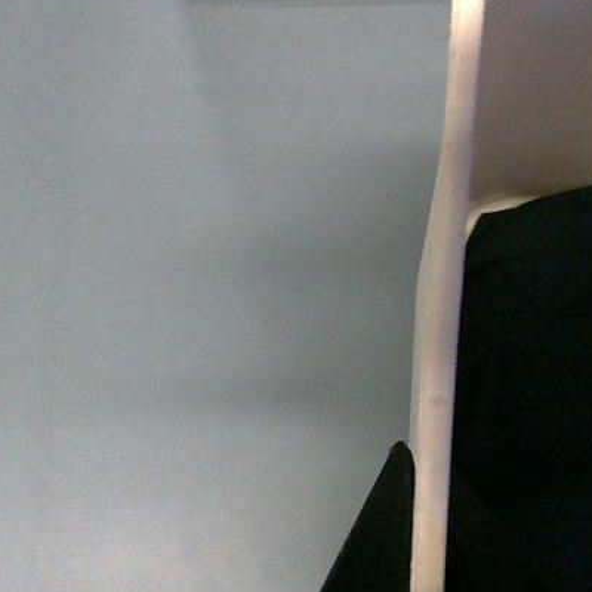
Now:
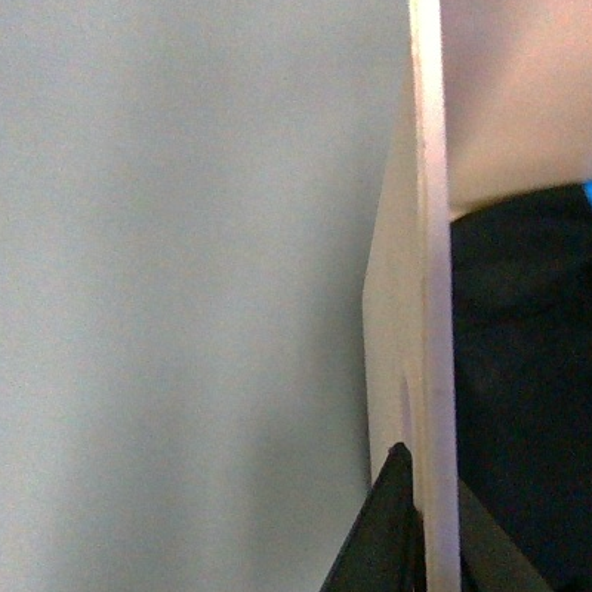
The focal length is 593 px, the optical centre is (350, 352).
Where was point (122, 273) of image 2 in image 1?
[191, 245]
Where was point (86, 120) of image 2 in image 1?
[163, 89]
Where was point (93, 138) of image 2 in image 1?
[170, 108]
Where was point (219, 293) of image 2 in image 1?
[285, 271]
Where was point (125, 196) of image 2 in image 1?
[197, 168]
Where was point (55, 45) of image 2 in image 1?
[136, 11]
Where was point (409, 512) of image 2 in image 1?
on the gripper
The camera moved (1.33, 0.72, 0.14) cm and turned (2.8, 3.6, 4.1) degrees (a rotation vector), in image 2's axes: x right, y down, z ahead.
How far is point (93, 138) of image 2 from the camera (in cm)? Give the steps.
In image 1: (170, 108)
Lens distortion: small
Corrected for the turn = (170, 108) rotated by (-2.8, -3.6, -4.1) degrees = (116, 151)
Shift in x = 116 - 93 = 23 px
Pixels from centre = 116 - 350 = -234 px
Depth = (focal length * move right - pixels from centre * move ahead) / shift = (593 * 1.33 - (-234) * 0.14) / 23 = (788.69 - (-32.76)) / 23 = 821.45 / 23 = 35.7 cm
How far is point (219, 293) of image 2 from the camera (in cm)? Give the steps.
In image 1: (285, 271)
Lens distortion: small
Corrected for the turn = (285, 271) rotated by (-2.8, -3.6, -4.1) degrees = (243, 306)
Shift in x = 243 - 219 = 24 px
Pixels from centre = 243 - 350 = -107 px
Depth = (focal length * move right - pixels from centre * move ahead) / shift = (593 * 1.33 - (-107) * 0.14) / 24 = (788.69 - (-14.98)) / 24 = 803.67 / 24 = 33.5 cm
